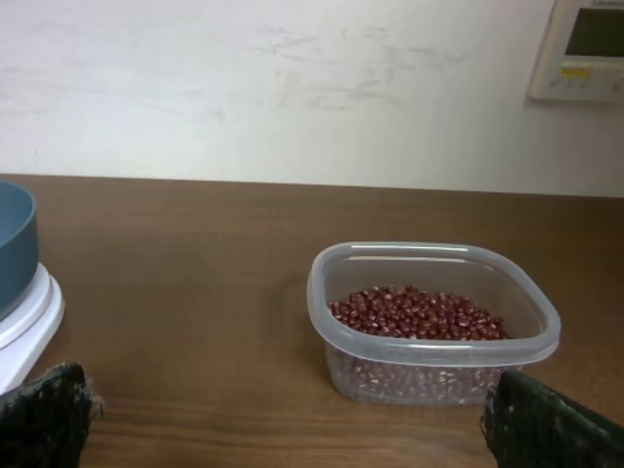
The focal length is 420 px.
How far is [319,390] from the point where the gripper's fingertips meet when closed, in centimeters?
22.3

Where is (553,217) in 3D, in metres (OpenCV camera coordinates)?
(0.327, -0.022, 0.585)

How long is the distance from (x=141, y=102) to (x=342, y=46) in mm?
277

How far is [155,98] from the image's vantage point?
556mm

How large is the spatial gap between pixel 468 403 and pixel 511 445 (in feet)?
0.750

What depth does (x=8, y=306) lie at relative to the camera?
0.907ft

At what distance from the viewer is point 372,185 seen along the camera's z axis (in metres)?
0.635

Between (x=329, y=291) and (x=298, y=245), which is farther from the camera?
(x=298, y=245)

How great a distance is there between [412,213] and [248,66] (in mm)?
287

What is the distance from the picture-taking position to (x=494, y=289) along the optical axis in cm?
33.4

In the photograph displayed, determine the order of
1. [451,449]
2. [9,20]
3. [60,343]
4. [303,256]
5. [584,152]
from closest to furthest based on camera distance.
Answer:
[451,449]
[60,343]
[303,256]
[9,20]
[584,152]

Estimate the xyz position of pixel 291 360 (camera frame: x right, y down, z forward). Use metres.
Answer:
(-0.016, 0.098, 0.327)

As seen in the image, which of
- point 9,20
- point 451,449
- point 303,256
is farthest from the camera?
point 9,20

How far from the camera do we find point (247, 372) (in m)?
0.313

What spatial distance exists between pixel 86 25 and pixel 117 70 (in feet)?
0.201

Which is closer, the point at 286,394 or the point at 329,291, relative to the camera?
the point at 286,394

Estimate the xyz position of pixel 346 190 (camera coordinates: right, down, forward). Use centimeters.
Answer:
(4.9, -6.3, 61.9)

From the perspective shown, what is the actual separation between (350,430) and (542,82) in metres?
0.510

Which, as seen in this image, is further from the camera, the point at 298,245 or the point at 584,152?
the point at 584,152

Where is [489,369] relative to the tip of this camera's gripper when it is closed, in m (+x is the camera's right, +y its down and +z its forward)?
(0.112, 0.048, 0.166)

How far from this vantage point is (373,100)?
573 mm

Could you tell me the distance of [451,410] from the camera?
29.8 cm

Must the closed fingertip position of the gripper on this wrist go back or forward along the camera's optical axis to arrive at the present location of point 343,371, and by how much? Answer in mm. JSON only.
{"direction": "forward", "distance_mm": 186}

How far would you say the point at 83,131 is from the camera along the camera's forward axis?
573 millimetres

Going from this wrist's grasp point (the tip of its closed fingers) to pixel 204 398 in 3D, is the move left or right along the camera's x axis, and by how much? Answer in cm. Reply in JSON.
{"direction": "left", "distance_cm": 7.1}

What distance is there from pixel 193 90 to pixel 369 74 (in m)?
0.235

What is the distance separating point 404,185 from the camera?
63.7cm
